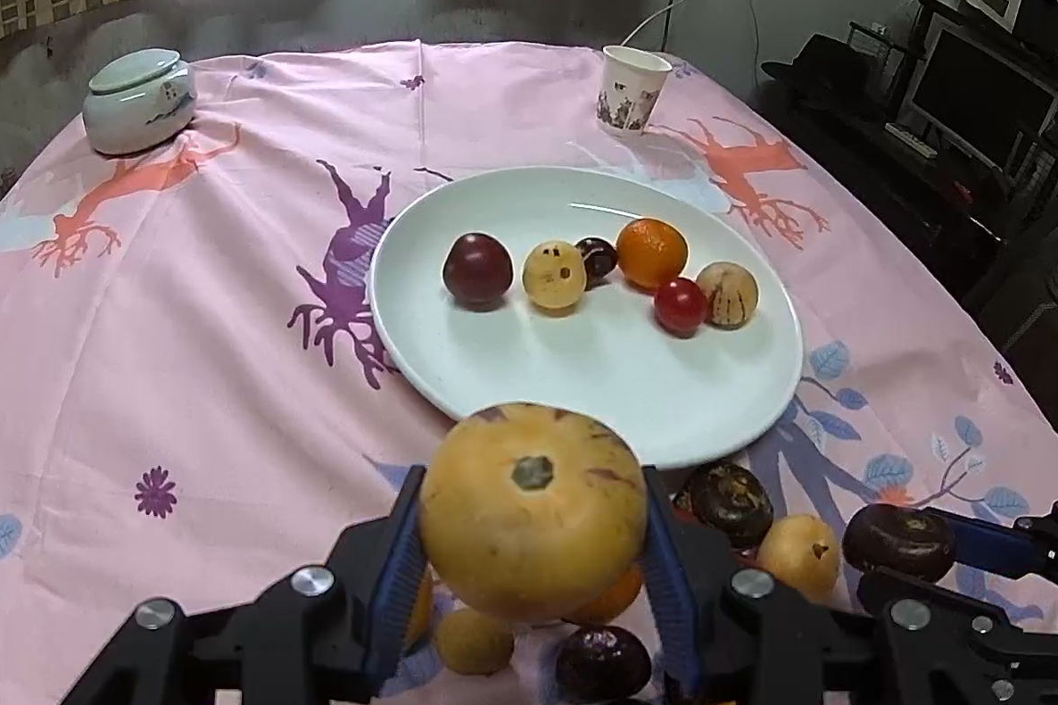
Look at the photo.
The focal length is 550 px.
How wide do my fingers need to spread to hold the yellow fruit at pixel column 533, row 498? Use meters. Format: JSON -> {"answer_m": 0.043}
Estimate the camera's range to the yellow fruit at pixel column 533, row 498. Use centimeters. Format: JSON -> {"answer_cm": 9.5}
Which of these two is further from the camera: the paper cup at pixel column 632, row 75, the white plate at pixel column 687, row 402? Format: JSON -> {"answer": "paper cup"}
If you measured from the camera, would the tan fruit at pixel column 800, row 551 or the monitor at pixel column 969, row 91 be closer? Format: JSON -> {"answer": "tan fruit"}
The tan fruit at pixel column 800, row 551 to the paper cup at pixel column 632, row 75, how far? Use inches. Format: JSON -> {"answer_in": 17.6}
